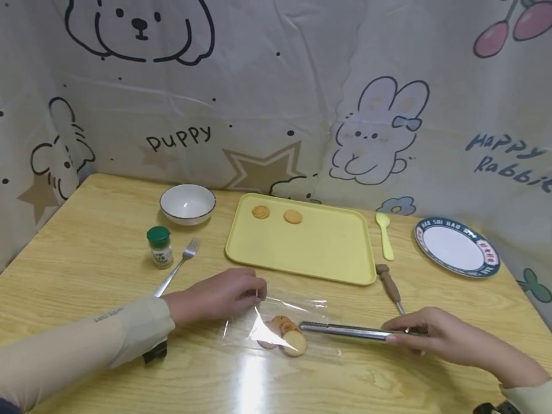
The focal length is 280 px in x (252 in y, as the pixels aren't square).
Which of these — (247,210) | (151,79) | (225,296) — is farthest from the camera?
(247,210)

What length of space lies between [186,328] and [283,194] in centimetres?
40.0

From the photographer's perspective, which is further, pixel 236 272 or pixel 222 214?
pixel 222 214

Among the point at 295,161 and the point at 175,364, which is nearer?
the point at 175,364

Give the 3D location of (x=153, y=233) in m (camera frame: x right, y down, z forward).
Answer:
(-0.204, 0.049, 0.455)

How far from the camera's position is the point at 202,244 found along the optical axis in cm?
56.4

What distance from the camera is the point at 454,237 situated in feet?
2.315

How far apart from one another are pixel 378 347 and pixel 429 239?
0.328m

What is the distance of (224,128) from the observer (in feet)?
1.819

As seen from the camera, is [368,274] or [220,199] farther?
[220,199]

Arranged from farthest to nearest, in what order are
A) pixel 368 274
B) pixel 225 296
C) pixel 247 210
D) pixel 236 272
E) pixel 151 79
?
pixel 247 210 > pixel 368 274 > pixel 151 79 > pixel 236 272 > pixel 225 296

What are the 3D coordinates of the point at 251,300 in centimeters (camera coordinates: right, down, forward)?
(-3.9, 16.2, 44.1)

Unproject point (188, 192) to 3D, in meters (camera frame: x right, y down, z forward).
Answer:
(-0.187, -0.034, 0.590)

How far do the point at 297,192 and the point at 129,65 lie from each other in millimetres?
448

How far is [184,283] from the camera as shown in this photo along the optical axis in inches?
19.50

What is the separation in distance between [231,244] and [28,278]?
36.3 centimetres

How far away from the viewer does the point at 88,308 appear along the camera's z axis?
1.410 feet

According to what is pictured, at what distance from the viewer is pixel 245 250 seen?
1.872 ft

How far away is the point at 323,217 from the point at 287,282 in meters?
0.214

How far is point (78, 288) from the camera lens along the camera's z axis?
45.5 centimetres

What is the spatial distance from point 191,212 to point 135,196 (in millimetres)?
154

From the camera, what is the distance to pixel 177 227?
1.928 ft

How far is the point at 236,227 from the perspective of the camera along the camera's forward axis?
611mm
